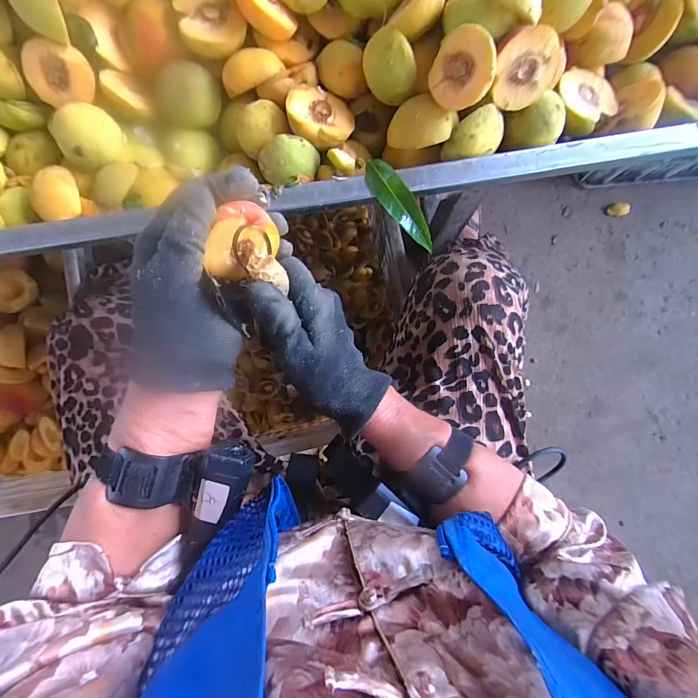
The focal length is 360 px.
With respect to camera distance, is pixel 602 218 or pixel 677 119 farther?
pixel 602 218

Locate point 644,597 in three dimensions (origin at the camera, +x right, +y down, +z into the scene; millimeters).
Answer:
(172, 144, 209)

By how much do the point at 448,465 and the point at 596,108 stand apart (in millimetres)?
338

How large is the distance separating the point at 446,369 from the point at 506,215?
565 millimetres

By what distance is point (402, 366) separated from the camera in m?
0.373

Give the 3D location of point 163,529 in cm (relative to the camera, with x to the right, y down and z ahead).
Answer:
(-13.1, 12.8, 25.4)

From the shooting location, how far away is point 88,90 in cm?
33.3

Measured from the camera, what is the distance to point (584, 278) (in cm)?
72.0

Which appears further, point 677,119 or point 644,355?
point 644,355

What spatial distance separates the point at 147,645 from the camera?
218 mm

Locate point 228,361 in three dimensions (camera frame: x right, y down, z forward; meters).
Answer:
(-0.087, 0.009, 0.261)

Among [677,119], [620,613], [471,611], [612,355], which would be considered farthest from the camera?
[612,355]

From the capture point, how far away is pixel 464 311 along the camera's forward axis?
1.090 ft

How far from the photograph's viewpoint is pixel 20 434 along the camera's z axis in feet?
2.056

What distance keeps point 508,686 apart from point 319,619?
0.310 ft

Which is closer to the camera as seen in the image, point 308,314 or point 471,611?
point 471,611

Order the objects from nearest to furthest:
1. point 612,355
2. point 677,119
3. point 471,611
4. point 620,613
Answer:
point 471,611 → point 620,613 → point 677,119 → point 612,355

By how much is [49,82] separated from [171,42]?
11.5 centimetres

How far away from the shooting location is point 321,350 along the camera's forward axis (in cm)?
25.5

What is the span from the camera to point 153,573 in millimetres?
245

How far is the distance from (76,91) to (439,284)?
0.379 meters

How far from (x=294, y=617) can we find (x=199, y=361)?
0.164 m

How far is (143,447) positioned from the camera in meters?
0.239
